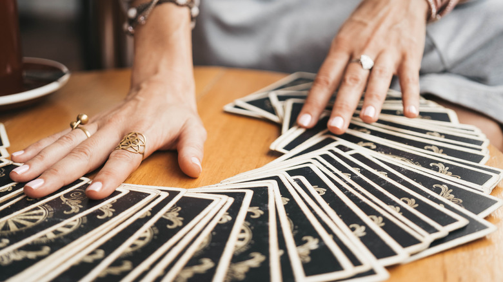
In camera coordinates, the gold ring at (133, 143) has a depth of 35.6 centimeters.
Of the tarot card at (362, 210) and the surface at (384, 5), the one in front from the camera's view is the tarot card at (362, 210).
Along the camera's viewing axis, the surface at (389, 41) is 45.0 centimeters out.
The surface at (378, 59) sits 44.2 centimeters from the camera.
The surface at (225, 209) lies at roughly 29.9 centimeters from the camera.
